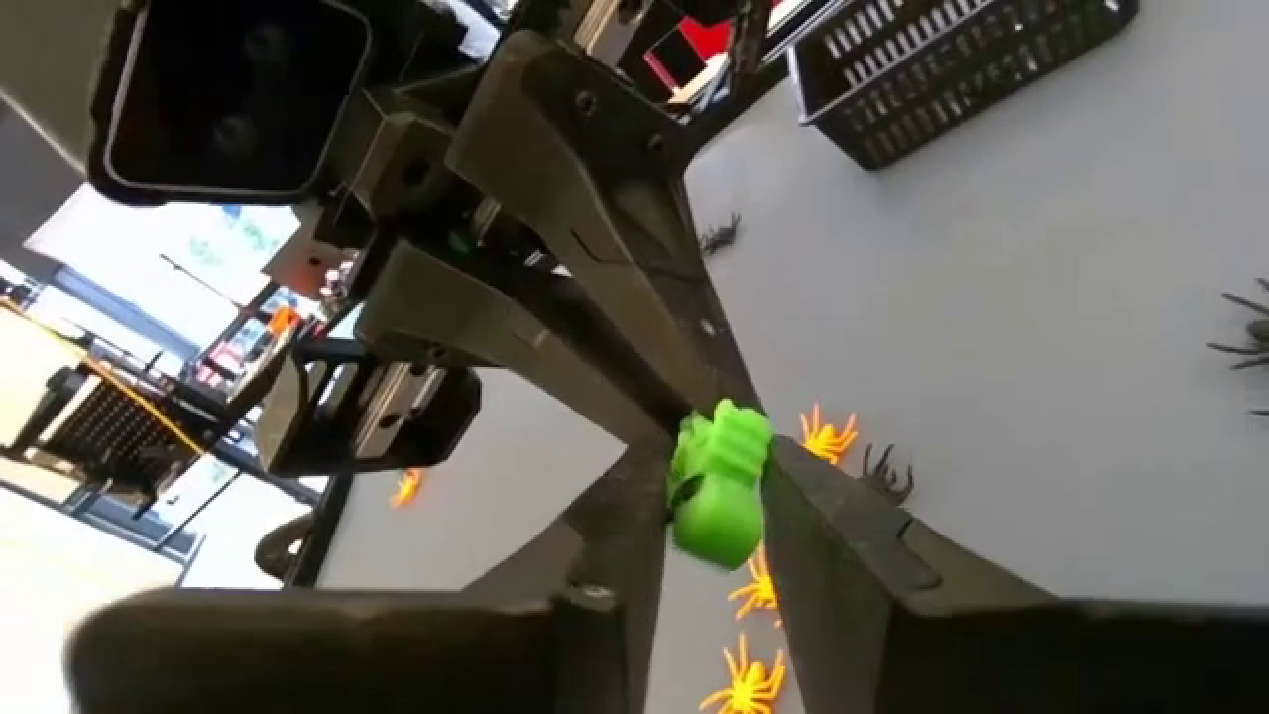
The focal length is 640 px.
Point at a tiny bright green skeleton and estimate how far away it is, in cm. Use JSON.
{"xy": [724, 443], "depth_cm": 10.2}
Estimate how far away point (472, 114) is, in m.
0.121
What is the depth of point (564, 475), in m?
0.372
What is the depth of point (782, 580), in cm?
9.0
